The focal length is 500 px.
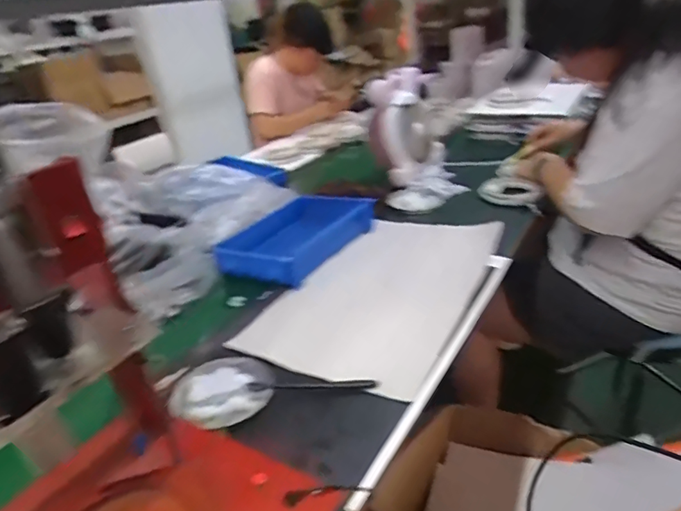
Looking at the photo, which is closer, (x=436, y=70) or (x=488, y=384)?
(x=488, y=384)

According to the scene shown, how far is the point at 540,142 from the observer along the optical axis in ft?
4.511

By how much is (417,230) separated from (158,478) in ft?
2.396

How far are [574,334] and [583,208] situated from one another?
1.116ft

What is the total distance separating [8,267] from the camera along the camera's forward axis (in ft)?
1.134

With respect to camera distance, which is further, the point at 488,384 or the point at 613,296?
the point at 488,384

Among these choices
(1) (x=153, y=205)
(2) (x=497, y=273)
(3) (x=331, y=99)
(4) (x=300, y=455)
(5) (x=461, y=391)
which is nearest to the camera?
(4) (x=300, y=455)

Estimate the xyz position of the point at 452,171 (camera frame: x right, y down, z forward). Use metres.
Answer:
(0.319, -0.239, 1.417)

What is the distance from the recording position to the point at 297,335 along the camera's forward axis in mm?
1067

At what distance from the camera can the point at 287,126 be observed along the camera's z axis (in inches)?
78.41

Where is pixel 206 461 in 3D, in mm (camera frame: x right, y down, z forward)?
(-133, 205, 494)

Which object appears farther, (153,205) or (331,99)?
(331,99)

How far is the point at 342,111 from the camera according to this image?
6.859ft

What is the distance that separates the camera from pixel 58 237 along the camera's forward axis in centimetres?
41.3

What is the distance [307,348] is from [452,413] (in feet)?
1.291

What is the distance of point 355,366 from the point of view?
103.1 centimetres

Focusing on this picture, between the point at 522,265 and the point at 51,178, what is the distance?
3.079ft

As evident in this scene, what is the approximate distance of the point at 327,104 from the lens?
2019 millimetres

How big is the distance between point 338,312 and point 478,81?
5.490 feet

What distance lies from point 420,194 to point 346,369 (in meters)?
0.470

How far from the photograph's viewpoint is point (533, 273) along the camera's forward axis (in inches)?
42.98

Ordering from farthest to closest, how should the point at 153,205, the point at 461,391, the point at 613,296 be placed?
the point at 461,391, the point at 153,205, the point at 613,296

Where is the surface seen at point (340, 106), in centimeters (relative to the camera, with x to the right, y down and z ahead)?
(0.0, -63.1, 210.7)
